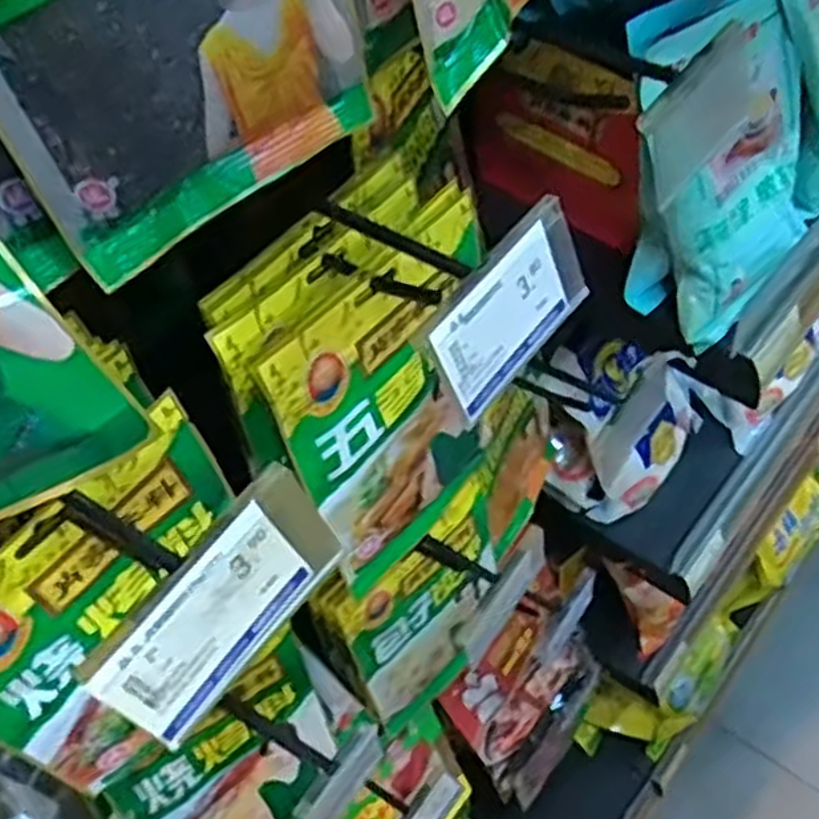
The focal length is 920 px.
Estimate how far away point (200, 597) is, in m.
0.263
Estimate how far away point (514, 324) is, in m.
0.327
